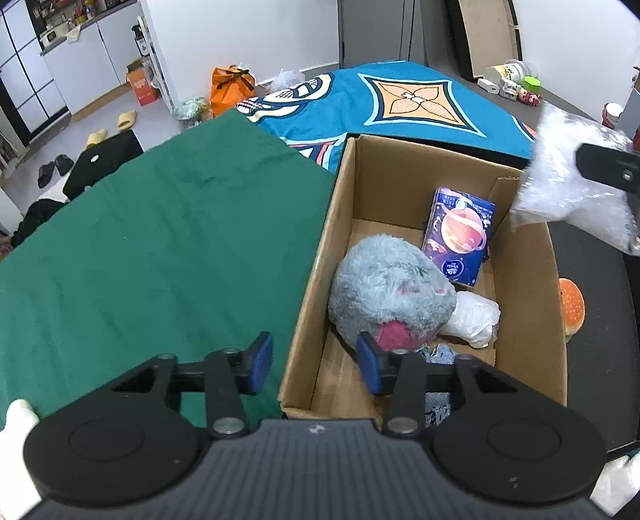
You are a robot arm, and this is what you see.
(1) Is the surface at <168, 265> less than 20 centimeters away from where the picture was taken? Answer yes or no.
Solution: No
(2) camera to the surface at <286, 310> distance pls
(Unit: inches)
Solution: 9.7 inches
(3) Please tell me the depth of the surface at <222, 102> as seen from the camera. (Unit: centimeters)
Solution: 102.2 centimeters
